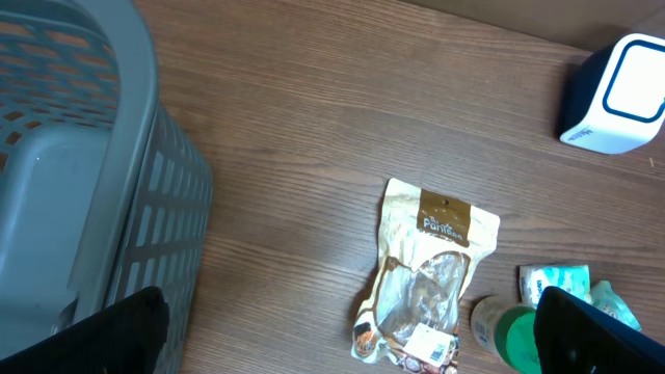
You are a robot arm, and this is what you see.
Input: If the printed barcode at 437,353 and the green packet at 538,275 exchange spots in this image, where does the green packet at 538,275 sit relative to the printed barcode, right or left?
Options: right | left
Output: left
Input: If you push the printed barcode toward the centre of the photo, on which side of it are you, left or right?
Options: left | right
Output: right
